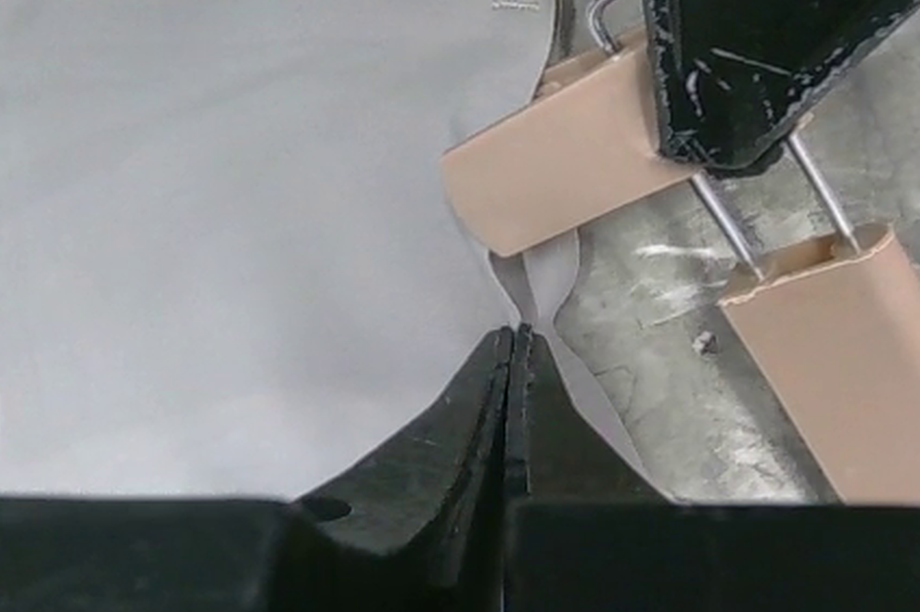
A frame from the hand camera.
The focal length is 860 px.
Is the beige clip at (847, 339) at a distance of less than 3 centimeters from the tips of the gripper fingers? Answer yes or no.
No
